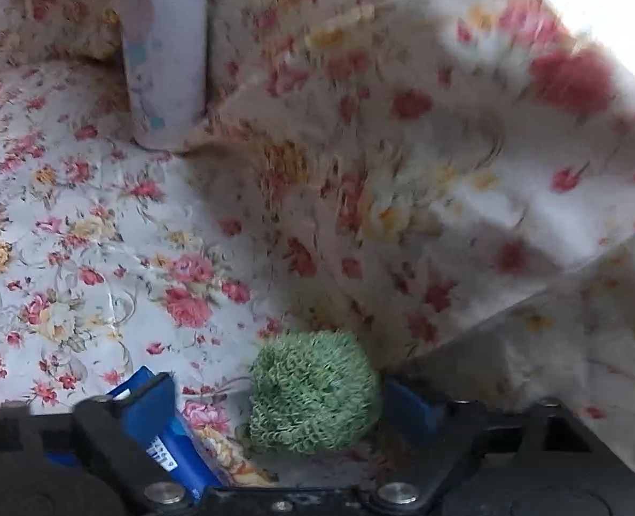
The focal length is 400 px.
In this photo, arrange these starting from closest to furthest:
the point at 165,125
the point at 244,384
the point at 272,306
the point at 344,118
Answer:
the point at 344,118
the point at 244,384
the point at 272,306
the point at 165,125

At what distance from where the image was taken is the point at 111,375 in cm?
20.3

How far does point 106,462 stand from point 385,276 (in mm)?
127

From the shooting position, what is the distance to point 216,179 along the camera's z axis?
27.7 centimetres

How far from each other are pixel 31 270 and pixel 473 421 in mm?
287

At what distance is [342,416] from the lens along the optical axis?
15.5cm

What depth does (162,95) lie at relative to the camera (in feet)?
0.868

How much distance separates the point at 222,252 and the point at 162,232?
1.87 inches

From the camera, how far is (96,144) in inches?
12.08

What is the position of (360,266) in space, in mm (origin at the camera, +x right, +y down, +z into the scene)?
(19, 4, 176)

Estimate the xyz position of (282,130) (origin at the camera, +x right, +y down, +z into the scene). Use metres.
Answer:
(-0.018, -0.068, 0.205)

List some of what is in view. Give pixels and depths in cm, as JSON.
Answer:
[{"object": "green knitted ball", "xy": [311, 394], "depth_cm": 15.9}, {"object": "floral pillow", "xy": [460, 142], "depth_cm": 13.5}]

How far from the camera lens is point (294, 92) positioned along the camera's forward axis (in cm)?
17.9

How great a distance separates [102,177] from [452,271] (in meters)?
0.275

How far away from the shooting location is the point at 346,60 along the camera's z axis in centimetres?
15.4

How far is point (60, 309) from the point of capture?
0.221 metres

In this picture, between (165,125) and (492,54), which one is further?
(165,125)

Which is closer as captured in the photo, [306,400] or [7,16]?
[306,400]
